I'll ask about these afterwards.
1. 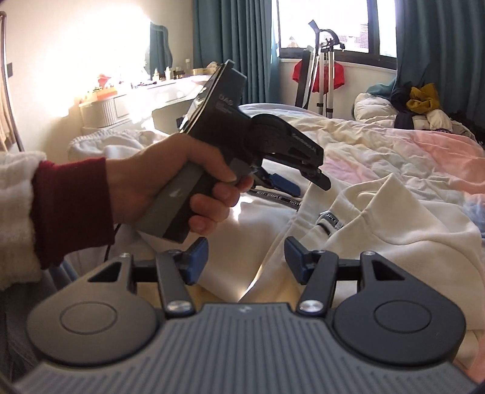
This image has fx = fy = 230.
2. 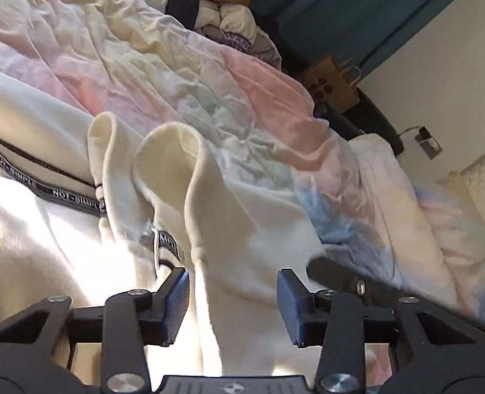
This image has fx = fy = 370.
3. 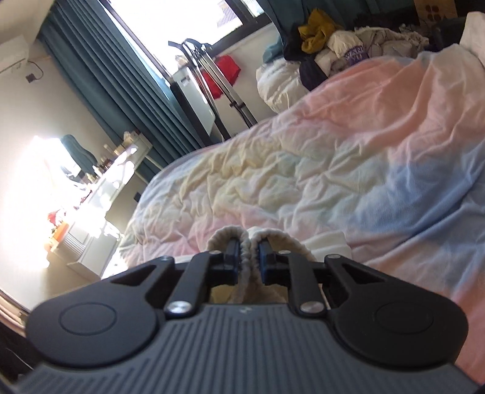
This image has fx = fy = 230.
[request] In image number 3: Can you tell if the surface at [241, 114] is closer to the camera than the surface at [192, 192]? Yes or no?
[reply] no
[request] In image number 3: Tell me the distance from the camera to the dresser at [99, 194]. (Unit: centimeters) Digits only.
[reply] 133.5
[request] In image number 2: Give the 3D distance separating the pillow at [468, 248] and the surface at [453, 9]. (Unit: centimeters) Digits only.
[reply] 172.4
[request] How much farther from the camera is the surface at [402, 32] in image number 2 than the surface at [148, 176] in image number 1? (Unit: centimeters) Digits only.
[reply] 178.2
